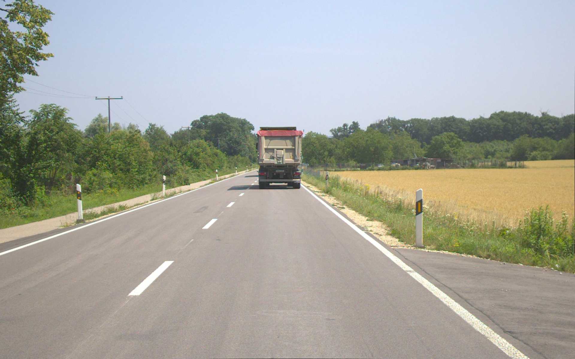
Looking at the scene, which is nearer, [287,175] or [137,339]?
[137,339]

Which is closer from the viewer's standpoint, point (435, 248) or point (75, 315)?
point (75, 315)

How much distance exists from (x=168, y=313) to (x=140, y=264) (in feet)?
16.8

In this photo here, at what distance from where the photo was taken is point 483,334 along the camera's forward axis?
9.14 metres

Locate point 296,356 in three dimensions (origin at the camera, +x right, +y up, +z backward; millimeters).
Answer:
(86, -1413, -8079)

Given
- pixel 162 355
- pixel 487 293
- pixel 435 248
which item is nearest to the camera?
pixel 162 355

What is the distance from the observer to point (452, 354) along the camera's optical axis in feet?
27.0

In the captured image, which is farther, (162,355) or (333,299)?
(333,299)

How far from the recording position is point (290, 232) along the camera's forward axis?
860 inches

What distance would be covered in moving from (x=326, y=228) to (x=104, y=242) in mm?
5568

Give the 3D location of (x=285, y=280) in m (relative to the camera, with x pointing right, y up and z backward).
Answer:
(0.00, -1.32, -13.08)

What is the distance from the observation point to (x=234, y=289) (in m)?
12.3

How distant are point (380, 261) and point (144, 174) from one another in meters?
52.5

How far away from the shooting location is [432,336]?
8.97 meters

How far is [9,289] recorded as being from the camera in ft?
42.2

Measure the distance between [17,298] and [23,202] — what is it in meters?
27.3

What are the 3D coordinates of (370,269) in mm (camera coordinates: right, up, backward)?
(1202, -1314, -14470)

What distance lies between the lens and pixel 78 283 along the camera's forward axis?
13.1 m

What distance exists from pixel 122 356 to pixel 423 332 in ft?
9.26

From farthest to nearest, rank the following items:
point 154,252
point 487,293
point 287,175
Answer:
point 287,175, point 154,252, point 487,293

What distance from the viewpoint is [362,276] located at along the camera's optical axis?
1362cm

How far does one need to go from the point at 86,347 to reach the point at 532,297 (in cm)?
572

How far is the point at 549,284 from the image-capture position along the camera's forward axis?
13412 mm
